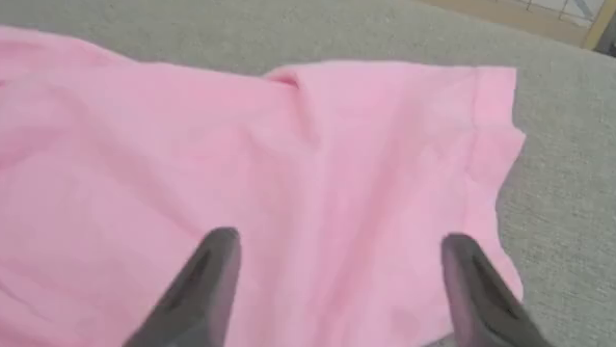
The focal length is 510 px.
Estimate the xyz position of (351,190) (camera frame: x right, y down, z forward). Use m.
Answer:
(0.018, 0.007, 0.204)

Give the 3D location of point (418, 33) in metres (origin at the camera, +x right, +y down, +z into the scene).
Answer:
(0.066, -0.083, 0.307)

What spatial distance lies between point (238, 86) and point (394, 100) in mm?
69

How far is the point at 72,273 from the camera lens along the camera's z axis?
0.187 metres

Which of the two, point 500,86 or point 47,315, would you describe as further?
point 500,86

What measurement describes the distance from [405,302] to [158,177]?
10.5 centimetres

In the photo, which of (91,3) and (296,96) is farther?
(91,3)

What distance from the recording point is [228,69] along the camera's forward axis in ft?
0.900

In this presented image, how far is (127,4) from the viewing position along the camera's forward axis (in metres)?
0.312

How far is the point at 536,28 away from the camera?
2.645 ft

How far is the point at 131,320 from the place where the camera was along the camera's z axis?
7.02 inches

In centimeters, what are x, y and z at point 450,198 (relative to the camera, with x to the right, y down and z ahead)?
(5.8, 1.0, 20.6)

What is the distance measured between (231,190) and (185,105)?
0.146 ft

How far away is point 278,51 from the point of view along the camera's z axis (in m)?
0.287

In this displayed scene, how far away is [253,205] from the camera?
0.199 meters

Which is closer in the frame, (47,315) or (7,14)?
(47,315)

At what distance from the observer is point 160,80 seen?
0.224 m

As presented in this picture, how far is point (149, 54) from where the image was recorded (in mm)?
282

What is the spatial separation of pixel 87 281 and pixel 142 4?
0.190m

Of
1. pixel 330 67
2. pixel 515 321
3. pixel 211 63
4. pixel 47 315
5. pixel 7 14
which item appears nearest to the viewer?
pixel 515 321

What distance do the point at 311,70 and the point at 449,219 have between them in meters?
0.093

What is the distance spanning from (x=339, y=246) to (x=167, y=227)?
0.065 m

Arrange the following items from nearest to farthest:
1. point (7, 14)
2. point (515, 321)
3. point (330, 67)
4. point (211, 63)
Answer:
point (515, 321) < point (330, 67) < point (211, 63) < point (7, 14)
